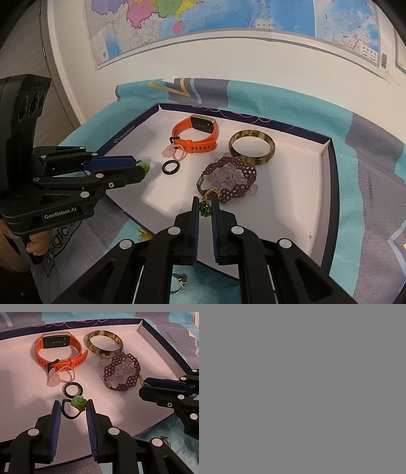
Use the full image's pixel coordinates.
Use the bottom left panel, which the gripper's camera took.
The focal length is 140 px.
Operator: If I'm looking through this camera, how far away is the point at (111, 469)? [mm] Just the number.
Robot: 133
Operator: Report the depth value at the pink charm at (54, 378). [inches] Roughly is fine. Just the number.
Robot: 6
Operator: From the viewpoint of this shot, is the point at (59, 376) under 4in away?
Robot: nope
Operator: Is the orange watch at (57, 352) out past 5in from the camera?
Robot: yep
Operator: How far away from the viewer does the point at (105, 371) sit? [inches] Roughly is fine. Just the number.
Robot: 7
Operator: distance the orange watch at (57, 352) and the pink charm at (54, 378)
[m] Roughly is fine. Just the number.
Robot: 0.05
